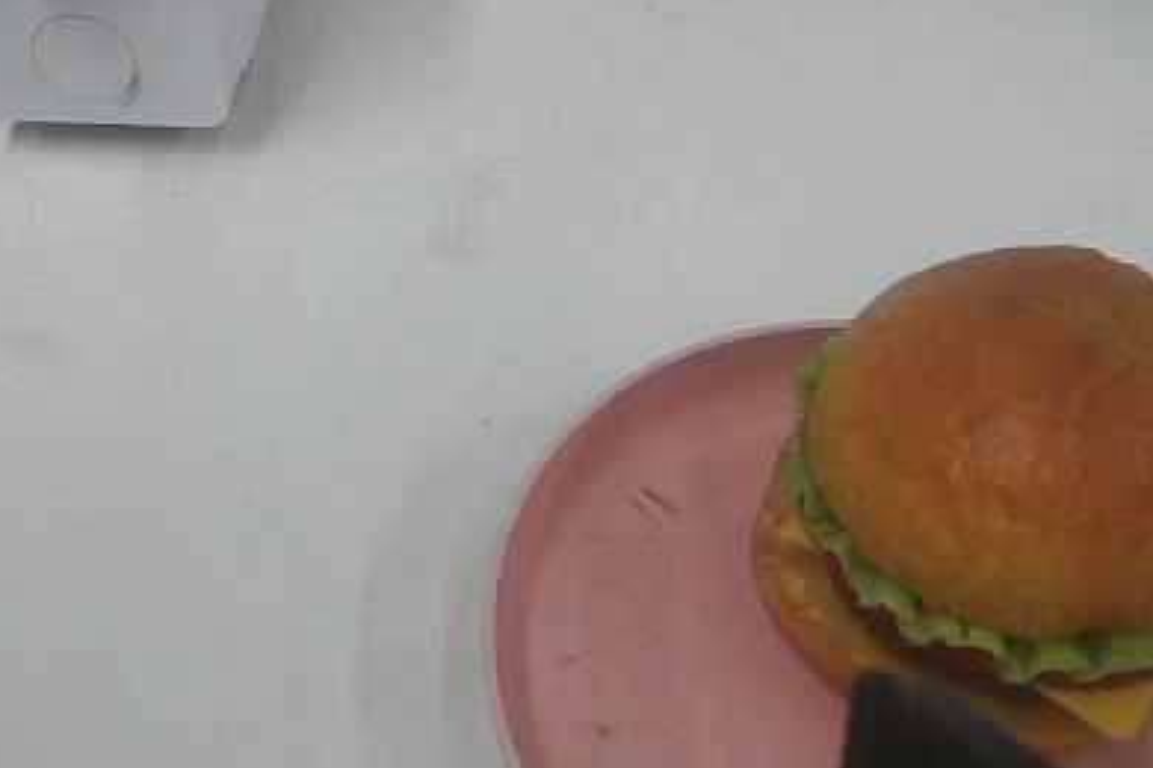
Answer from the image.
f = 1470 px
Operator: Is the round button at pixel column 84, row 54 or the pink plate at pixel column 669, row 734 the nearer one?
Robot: the pink plate
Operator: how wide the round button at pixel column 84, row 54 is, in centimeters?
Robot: roughly 3.5 centimeters
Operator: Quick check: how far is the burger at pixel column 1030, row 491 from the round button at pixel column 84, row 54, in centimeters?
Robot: roughly 33.4 centimeters
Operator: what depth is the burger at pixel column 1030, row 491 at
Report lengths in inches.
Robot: roughly 12.5 inches
